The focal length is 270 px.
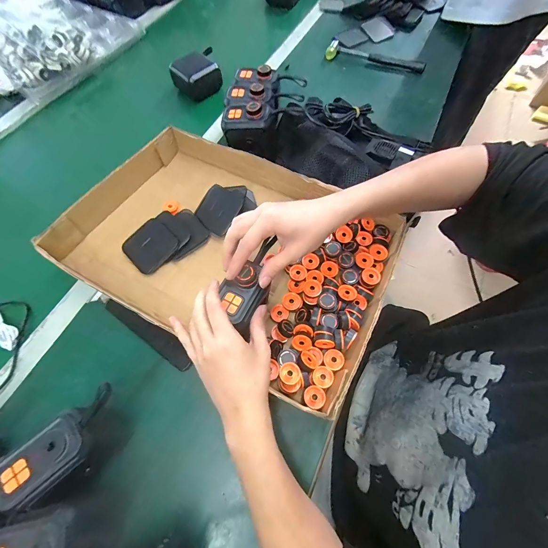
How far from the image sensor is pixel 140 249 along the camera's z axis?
431mm

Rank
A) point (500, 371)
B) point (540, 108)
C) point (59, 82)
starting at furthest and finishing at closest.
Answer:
point (540, 108) → point (59, 82) → point (500, 371)

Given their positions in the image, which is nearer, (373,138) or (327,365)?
(327,365)

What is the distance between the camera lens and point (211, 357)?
27.7 cm

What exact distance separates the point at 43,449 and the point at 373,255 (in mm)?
440

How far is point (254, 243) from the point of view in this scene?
0.294 metres

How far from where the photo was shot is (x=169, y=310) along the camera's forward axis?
0.398m

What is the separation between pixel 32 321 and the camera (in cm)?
41.9

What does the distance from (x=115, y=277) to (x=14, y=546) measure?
294 millimetres

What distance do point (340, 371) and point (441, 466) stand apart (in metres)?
0.131

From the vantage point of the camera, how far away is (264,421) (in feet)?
0.881

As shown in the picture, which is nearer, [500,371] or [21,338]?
[500,371]

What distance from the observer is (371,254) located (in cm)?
40.7

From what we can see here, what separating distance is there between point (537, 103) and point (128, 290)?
8.538ft

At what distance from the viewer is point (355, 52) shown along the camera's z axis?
26.07 inches

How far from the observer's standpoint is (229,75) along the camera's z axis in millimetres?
1317

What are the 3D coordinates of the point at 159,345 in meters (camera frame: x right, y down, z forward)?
(-0.160, 0.100, 0.385)

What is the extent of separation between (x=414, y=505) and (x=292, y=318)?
0.240 metres

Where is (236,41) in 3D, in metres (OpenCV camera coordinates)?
(-0.165, -1.024, 1.205)

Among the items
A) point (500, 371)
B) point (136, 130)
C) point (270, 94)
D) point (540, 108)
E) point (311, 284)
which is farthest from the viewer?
point (540, 108)

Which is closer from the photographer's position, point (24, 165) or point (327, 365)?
point (327, 365)

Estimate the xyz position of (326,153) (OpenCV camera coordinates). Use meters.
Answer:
(0.090, -0.206, 0.469)

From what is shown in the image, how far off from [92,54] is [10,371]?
72.7cm
